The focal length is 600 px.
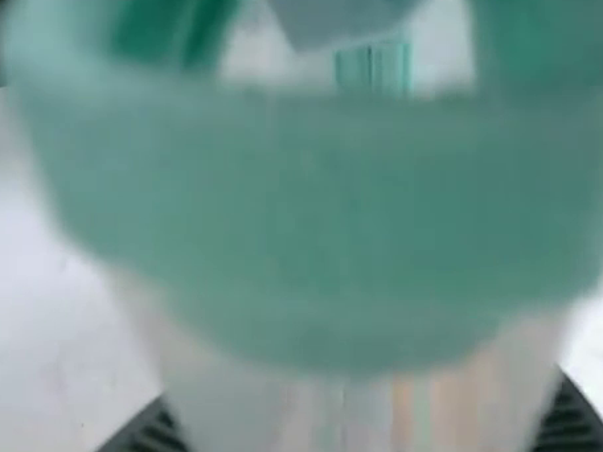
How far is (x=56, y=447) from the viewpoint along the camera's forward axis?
0.241 meters

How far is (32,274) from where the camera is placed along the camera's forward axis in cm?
30.3

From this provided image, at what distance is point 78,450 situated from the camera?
0.783ft

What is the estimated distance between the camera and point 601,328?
0.831 feet

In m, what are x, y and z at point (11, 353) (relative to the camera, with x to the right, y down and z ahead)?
(-0.128, 0.056, 0.273)

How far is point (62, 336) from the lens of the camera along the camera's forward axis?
0.905 ft

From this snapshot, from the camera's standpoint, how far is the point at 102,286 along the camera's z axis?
29.2 centimetres

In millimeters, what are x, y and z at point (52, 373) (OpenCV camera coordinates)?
(-107, 63, 264)

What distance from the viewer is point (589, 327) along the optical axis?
0.255 metres

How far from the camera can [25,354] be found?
0.271 m

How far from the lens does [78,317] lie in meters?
0.282

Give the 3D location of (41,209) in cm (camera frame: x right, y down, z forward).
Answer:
(-14.1, -0.9, 33.4)
